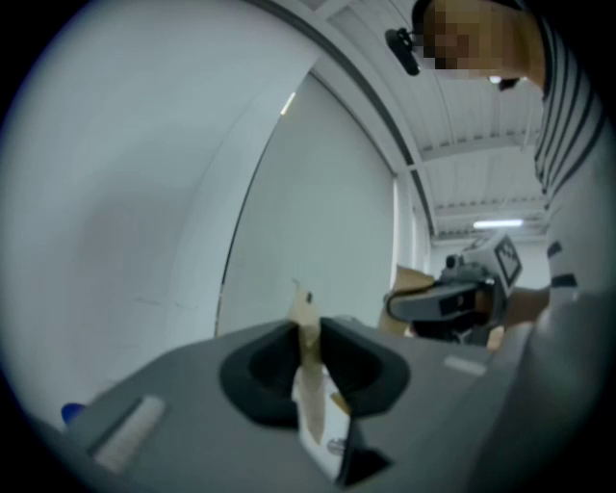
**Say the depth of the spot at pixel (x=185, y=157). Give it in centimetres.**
Estimated at 19.7cm.

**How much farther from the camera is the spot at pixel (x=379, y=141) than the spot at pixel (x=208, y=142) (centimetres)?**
102.0cm, approximately.

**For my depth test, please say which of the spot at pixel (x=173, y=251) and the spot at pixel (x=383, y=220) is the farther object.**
The spot at pixel (x=383, y=220) is more distant.

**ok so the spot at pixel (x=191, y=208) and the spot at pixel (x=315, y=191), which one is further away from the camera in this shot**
The spot at pixel (x=315, y=191) is the more distant one.

